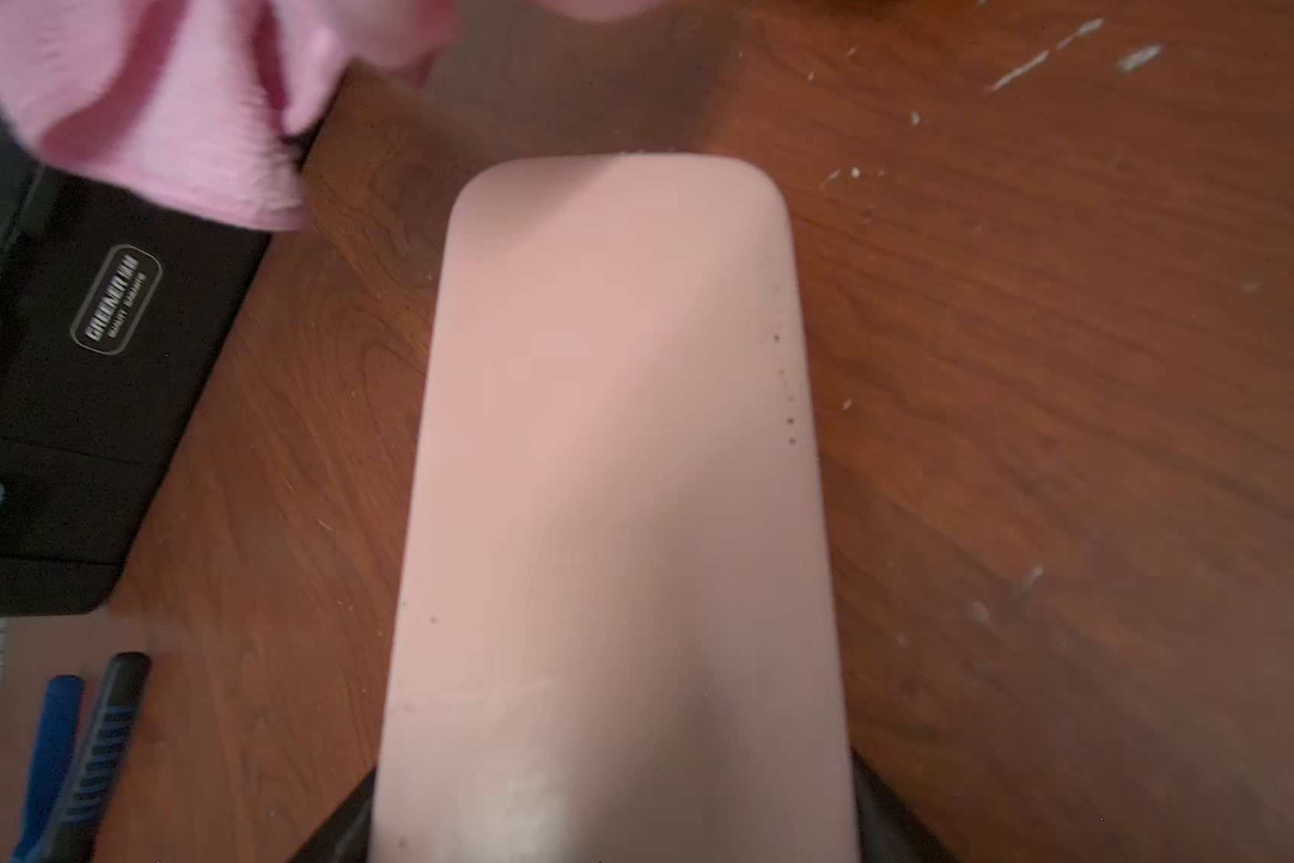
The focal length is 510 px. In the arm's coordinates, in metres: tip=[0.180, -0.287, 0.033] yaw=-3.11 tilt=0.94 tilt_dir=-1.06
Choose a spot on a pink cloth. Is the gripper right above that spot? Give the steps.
Pink cloth: at (153, 90)
Spot straight below the gripper: (622, 741)
Offset right in the image ≈ -0.070 m
Offset up in the image ≈ 0.122 m
Image right, in the arm's axes = (cos(yaw), sin(yaw)) = (cos(-3.11), sin(-3.11)) = (-1.000, -0.032)
Image up, in the arm's axes = (-sin(yaw), cos(yaw)) = (0.032, -1.000)
Move = offset right × image right + offset up × image up = -0.070 × (-1.000, -0.032) + 0.122 × (0.032, -1.000) = (0.074, -0.120) m
Goal = tip + move = (0.180, -0.287) + (0.074, -0.120) = (0.254, -0.407) m
Distance to move = √(0.074² + (-0.120)²) = 0.141 m
Lined up (within 0.02 m)? 0.141 ≥ 0.02, so no
